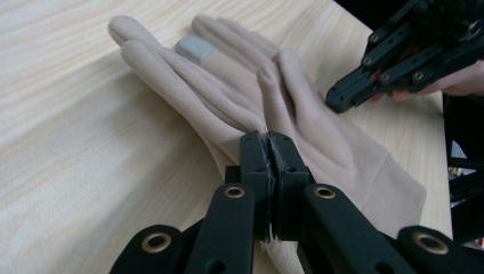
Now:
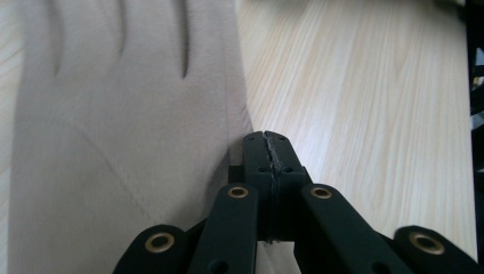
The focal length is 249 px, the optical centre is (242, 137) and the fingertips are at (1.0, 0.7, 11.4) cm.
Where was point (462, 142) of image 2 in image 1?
[443, 203]
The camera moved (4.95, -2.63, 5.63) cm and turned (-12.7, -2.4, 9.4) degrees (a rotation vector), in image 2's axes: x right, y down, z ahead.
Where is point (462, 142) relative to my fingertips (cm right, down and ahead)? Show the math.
In image 1: (443, 203)
Lens distortion: small
Without the rotation = (443, 203) rotated by (12.7, 2.4, -9.4) degrees = (460, 113)
Parallax in y = 113 - 142 = -29 px
Pixels from centre = 113 - 137 = -24 px
Depth = (focal length * move down - pixels from centre * move ahead) / parallax = (249 * (-2.63) - (-24) * 5.63) / (-29) = (-654.87 - (-135.12)) / (-29) = -519.75 / (-29) = 17.9 cm
Right of the camera ≈ 16.1 cm
Down from the camera ≈ 0.4 cm
From the fingertips = (right, down, depth) - fingertips = (16.1, 0.4, 17.9) - (1.0, 0.7, 11.4) = (15.1, -0.3, 6.5) cm
Between the fingers? no
